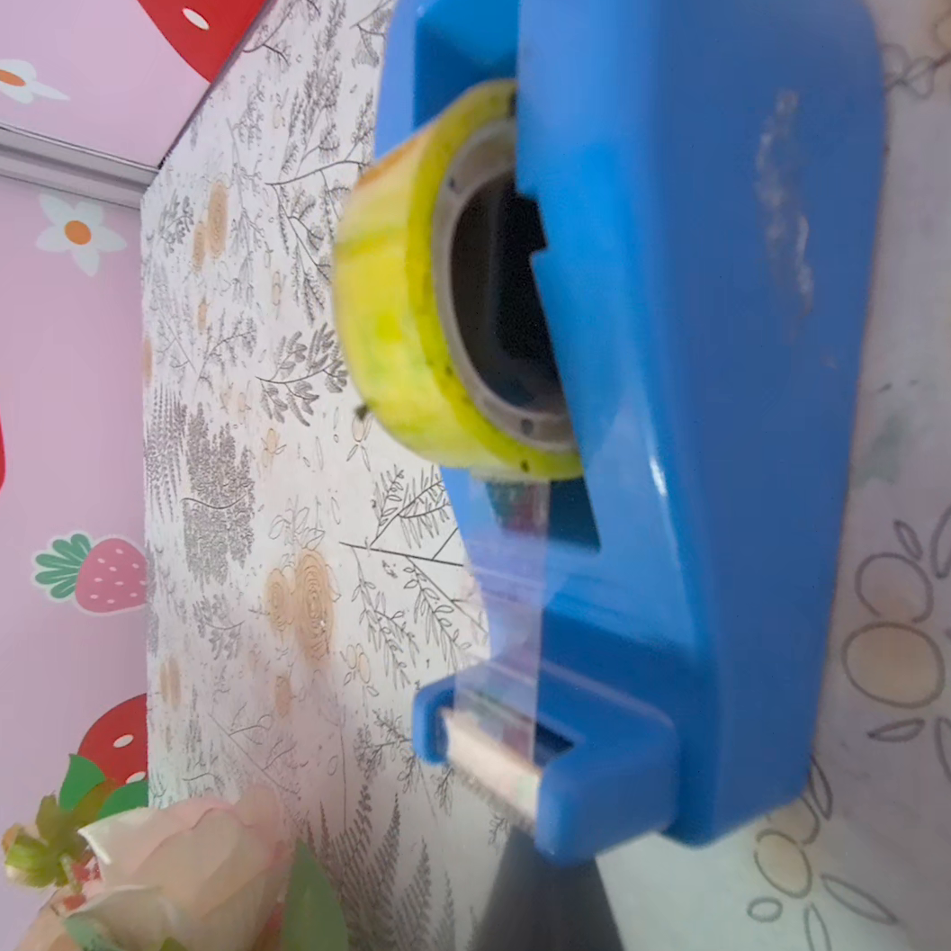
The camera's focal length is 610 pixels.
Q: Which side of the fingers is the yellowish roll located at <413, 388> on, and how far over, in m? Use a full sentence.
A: The left-right offset of the yellowish roll located at <413, 388> with respect to the end effector is 0.016 meters left.
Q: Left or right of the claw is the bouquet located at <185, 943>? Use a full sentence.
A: In the photo, the bouquet located at <185, 943> is found to the left of the gripper.
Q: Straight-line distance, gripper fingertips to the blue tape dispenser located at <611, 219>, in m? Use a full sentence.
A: The gap between the jaw tips and the blue tape dispenser located at <611, 219> is about 0.084 meters.
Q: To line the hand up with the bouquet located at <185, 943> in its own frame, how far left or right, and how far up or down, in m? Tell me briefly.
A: Go 0.118 meters left and 0.117 meters down.
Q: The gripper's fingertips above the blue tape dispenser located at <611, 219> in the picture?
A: No.
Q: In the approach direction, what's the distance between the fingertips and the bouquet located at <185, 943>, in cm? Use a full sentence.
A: The along-axis distance from the fingertips to the bouquet located at <185, 943> works out to 5.0 centimeters.
